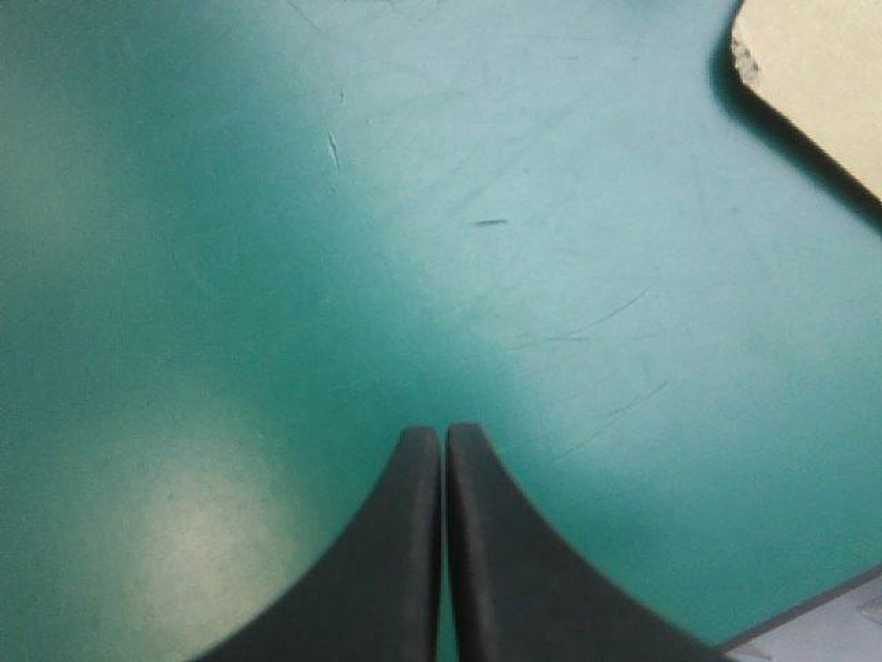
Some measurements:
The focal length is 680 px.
Q: how far are the fingertips from the box near (813, 71)? No need to be exact. 6 inches
